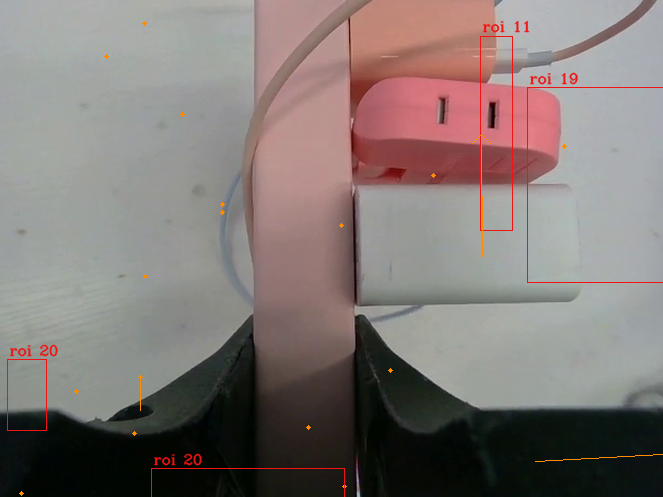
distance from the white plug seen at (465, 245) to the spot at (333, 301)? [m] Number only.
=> 0.038
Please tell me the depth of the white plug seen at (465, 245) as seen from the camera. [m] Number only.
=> 0.112
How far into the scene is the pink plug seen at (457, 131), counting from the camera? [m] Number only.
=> 0.118
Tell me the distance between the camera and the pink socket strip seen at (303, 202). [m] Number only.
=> 0.119
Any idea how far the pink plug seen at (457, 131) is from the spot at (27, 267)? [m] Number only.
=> 0.238
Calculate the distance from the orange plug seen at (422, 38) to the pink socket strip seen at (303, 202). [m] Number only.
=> 0.060
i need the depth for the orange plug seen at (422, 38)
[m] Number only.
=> 0.125
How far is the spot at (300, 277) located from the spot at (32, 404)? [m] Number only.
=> 0.205
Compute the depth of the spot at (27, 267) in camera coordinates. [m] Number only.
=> 0.235
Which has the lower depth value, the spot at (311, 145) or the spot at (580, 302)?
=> spot at (311, 145)
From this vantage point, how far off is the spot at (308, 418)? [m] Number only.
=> 0.109
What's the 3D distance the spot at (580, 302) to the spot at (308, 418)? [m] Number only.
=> 0.308
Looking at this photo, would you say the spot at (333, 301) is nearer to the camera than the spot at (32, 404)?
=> Yes
